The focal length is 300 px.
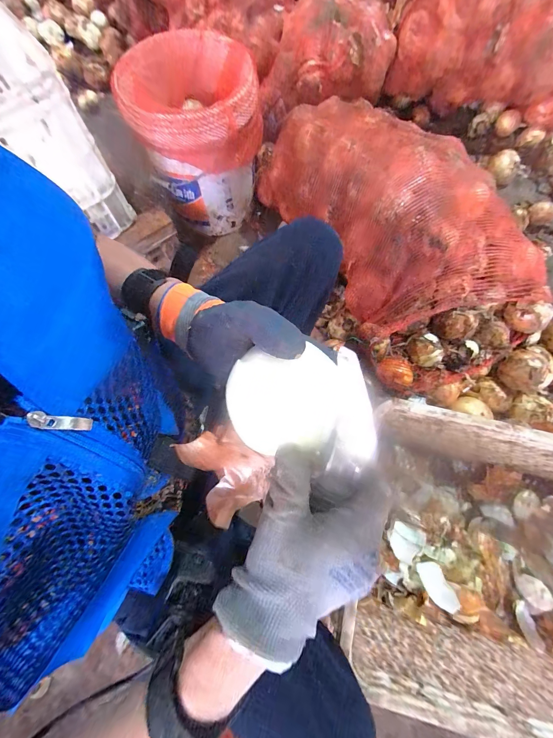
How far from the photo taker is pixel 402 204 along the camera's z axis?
1.762 feet

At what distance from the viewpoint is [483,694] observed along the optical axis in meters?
0.373

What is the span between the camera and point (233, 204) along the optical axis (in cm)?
79.4

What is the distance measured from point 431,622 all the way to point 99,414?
0.670m

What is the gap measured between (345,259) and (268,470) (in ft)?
1.754

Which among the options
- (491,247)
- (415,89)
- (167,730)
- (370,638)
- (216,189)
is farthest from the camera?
(415,89)

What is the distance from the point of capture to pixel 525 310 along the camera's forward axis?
62.5 cm

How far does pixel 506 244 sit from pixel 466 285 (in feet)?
0.343

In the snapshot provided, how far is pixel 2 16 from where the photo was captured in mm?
474

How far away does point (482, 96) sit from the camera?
3.017 ft

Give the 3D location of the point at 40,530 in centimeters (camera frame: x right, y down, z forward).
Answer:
(-15.5, 10.6, 19.3)

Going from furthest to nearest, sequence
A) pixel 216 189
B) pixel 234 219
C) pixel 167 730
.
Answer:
pixel 234 219, pixel 216 189, pixel 167 730

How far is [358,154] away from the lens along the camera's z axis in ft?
2.025

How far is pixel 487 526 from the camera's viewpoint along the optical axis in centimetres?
60.3

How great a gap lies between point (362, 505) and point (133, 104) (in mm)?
797

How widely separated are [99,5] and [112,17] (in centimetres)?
8.3

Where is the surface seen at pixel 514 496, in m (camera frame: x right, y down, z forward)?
(0.507, 0.272, 0.631)

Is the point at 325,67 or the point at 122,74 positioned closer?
the point at 122,74

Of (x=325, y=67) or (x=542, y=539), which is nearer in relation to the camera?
(x=542, y=539)

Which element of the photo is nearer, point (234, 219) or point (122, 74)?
point (122, 74)

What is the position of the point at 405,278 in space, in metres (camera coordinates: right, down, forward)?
(0.269, -0.188, 0.617)

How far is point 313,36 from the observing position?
2.624 feet

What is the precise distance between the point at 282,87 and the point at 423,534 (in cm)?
120.3
